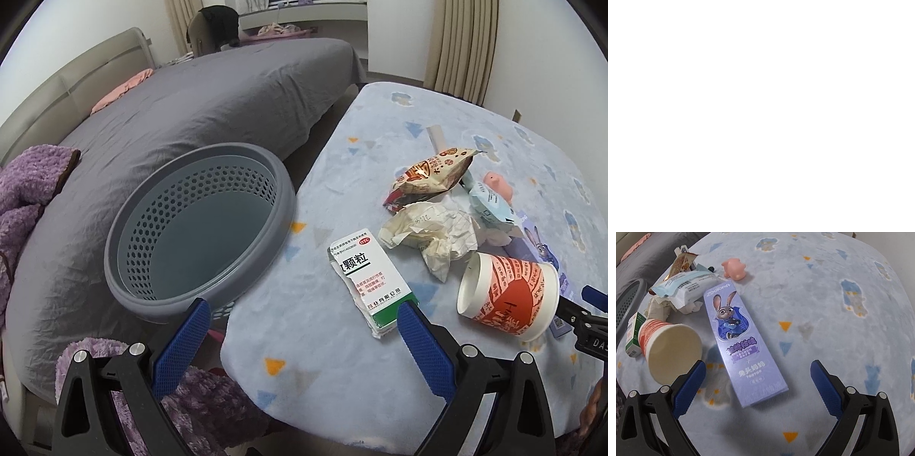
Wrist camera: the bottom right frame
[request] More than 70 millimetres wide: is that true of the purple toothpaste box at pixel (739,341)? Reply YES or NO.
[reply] NO
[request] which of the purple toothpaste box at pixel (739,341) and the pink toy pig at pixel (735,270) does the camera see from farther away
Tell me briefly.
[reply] The pink toy pig is more distant.
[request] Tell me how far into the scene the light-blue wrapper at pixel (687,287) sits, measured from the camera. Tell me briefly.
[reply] Estimated at 143 millimetres.
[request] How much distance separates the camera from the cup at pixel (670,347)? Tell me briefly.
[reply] The camera is 107 millimetres from the cup at pixel (670,347).
